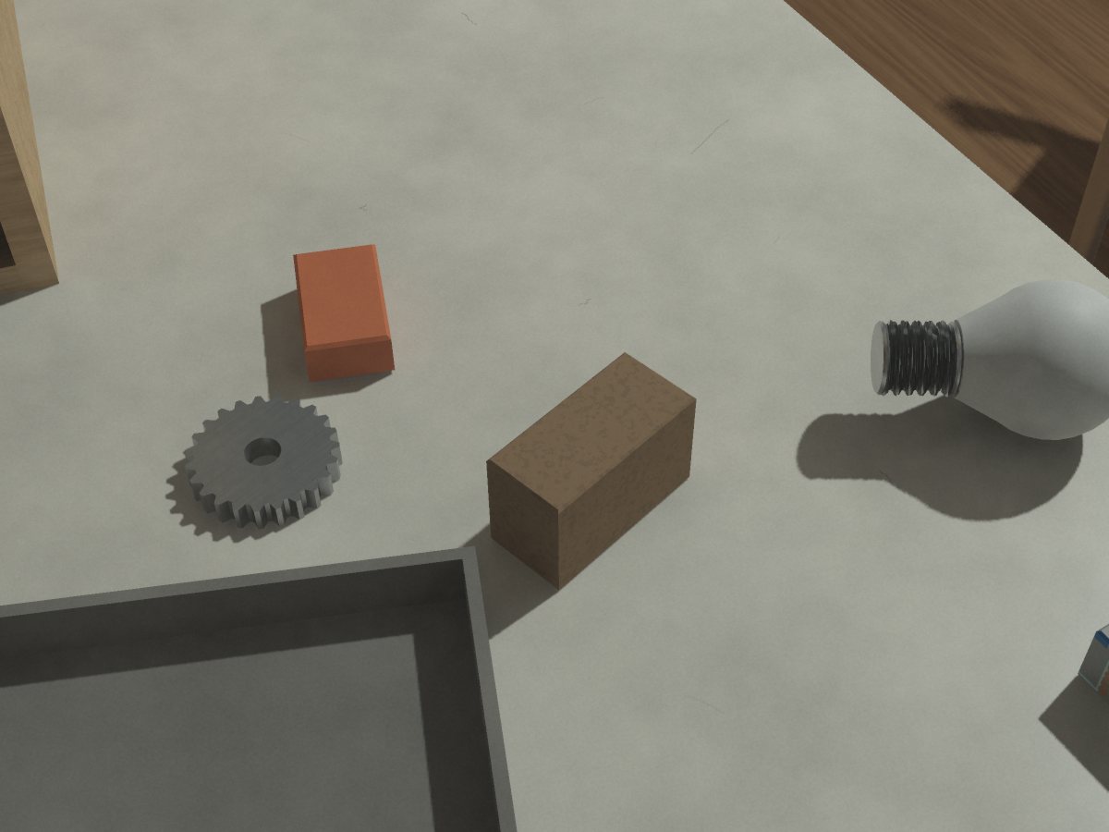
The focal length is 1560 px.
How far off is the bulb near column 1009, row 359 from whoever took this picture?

~50.2 centimeters.

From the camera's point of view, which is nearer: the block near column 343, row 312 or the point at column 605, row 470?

The point at column 605, row 470.

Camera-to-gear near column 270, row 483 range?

~51.1 centimeters.

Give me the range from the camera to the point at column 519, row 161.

~63.6 centimeters.

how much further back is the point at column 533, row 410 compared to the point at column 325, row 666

~7.3 centimeters.

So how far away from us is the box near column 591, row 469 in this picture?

~47.4 centimeters.

